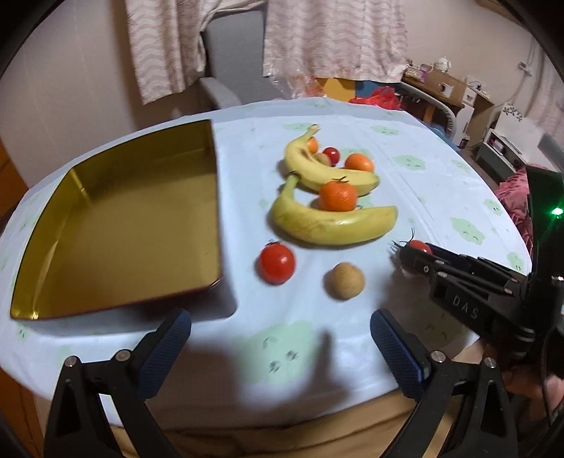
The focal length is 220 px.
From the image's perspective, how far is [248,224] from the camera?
214mm

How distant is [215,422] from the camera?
0.110 meters

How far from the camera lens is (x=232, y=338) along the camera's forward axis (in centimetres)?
14.9

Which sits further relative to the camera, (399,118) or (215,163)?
(399,118)

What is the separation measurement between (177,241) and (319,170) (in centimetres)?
17.1

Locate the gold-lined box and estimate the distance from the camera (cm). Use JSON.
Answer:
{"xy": [134, 225], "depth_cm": 21.2}

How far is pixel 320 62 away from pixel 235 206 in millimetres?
963

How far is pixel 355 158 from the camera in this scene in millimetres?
246

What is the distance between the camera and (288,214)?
18.8cm

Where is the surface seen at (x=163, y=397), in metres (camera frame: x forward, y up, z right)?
(0.116, -0.115, -0.089)

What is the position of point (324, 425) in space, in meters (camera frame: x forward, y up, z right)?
(0.111, -0.126, 0.032)

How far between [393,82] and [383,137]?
1137 mm

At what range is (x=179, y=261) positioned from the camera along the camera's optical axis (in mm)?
187

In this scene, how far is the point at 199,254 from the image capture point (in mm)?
192

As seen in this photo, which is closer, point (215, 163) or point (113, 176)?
point (215, 163)

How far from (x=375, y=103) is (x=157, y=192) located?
915 mm

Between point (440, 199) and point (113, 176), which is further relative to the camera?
point (113, 176)

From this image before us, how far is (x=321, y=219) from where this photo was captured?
17.9 cm
